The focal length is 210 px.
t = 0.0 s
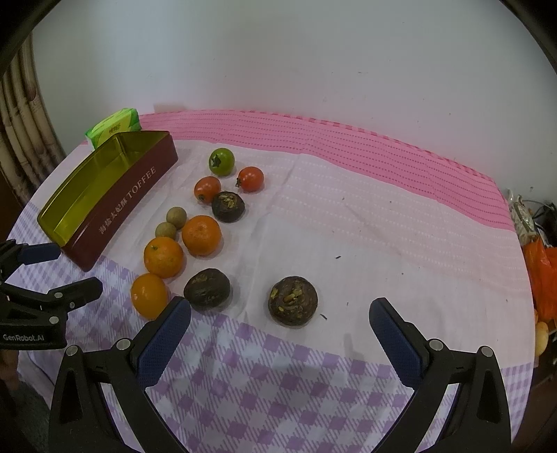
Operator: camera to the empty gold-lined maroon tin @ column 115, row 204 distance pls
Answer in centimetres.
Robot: Approximately 21.1 cm.
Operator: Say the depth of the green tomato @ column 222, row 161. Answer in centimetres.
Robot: Approximately 26.0 cm.
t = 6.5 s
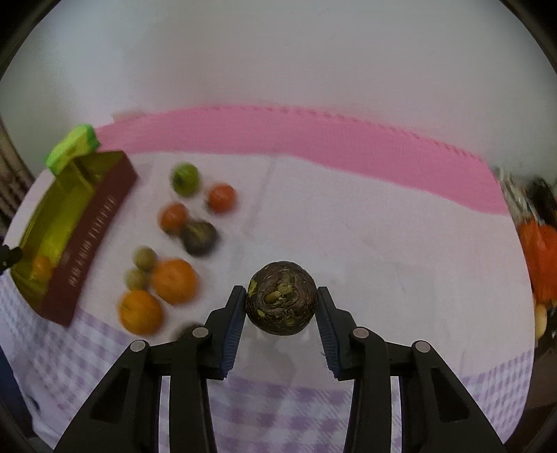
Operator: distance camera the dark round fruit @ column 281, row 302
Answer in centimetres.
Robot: Approximately 10.0 cm.
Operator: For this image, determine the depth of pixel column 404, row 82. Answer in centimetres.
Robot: Approximately 25.6 cm.
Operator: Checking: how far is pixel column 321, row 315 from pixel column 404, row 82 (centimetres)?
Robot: Approximately 39.6 cm.
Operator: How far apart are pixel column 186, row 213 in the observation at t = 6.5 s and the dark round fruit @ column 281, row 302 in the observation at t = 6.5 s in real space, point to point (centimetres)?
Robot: Approximately 15.0 cm.
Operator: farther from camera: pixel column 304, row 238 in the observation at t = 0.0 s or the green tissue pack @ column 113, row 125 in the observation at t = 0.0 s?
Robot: The green tissue pack @ column 113, row 125 in the observation at t = 0.0 s.
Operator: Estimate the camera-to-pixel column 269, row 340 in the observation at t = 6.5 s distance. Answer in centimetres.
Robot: Approximately 15.7 cm.
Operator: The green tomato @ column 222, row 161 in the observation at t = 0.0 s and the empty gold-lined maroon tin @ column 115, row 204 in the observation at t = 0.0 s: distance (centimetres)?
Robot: Approximately 15.3 cm.
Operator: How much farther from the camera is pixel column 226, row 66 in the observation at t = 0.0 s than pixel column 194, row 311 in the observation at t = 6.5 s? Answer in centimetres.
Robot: 17.5 cm.
